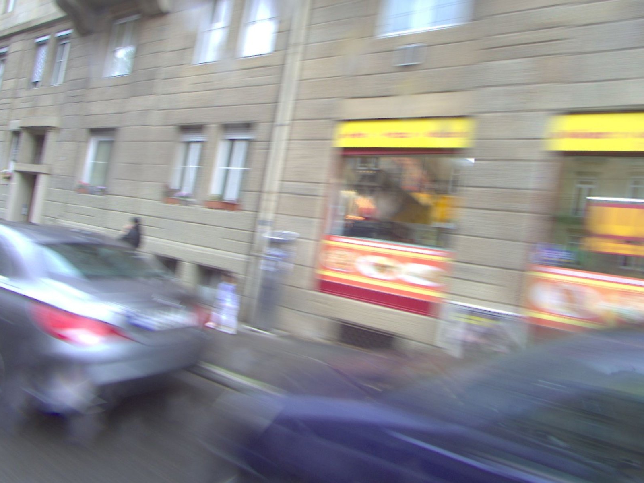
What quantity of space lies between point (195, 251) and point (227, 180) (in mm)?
1801

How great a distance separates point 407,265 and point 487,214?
143 centimetres

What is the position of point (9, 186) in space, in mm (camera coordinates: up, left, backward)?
(1796, 10676, -13164)

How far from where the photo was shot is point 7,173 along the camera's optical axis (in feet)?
43.6

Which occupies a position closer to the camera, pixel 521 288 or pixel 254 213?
pixel 521 288

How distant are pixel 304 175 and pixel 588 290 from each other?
4675 millimetres

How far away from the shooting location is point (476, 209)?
19.2 feet

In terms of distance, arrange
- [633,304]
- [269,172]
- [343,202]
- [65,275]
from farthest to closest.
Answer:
[343,202] > [269,172] > [633,304] > [65,275]

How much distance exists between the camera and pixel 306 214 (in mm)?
7246

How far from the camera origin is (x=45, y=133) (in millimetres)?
12446

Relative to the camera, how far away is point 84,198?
1090cm

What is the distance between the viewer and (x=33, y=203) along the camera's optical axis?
12.8 meters

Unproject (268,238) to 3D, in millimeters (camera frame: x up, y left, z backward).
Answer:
(48, 959, -7016)

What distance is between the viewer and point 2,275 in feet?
9.91

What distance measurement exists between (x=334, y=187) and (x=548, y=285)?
3695 millimetres

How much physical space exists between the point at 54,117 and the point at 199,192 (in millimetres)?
6784

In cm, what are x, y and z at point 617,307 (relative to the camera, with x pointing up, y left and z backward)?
(-80, -371, -514)

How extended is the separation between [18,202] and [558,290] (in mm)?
15072

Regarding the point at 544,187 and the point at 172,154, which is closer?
the point at 544,187

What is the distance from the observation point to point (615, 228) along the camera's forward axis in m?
5.28

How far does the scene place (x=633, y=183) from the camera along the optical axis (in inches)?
331

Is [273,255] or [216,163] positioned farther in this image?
[216,163]

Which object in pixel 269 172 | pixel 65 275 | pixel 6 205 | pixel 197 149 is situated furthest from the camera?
pixel 6 205
